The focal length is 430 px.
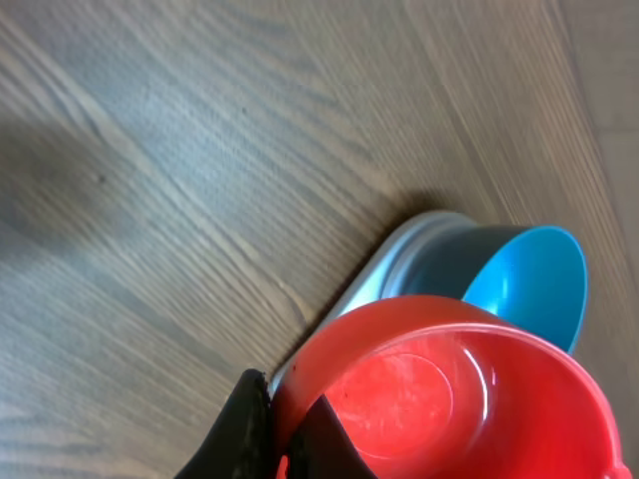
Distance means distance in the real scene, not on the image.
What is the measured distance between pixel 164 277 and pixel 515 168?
35.5 cm

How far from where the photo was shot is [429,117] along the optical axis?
364 millimetres

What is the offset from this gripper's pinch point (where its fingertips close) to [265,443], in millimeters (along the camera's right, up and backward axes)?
(-1, -2, 19)

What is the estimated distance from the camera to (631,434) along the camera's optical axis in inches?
33.45

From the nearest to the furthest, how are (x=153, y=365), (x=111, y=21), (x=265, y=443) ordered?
(x=265, y=443) < (x=111, y=21) < (x=153, y=365)

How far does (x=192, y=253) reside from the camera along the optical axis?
27.7 cm

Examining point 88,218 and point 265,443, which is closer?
point 265,443

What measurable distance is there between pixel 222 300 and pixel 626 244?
590 millimetres

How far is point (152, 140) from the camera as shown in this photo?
246 millimetres

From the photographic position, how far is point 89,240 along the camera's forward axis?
0.785 ft

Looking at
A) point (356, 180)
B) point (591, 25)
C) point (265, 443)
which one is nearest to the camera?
point (265, 443)

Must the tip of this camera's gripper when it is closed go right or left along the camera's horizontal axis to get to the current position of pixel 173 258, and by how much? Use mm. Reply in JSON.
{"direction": "left", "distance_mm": 85}

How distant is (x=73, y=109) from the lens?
0.219 m

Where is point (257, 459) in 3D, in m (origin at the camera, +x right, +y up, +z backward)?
(-0.010, -0.034, -0.066)

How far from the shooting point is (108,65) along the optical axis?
224 mm

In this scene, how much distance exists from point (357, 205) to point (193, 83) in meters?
0.154

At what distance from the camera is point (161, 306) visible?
10.76 inches

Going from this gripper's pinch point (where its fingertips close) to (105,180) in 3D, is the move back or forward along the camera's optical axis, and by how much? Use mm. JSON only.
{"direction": "forward", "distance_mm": 142}

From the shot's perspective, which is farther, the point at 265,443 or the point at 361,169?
the point at 361,169

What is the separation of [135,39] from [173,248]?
12.2 cm

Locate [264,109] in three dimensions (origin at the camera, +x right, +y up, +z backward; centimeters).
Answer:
(-3.7, 8.5, -28.1)

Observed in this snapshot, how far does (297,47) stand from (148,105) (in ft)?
0.347

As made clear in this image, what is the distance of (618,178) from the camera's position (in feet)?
1.792

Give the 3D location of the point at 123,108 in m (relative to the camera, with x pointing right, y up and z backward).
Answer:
(-0.110, 0.073, -0.233)

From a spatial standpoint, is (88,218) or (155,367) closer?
(88,218)

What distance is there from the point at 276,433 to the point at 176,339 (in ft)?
0.754

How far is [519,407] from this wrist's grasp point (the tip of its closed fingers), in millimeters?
56
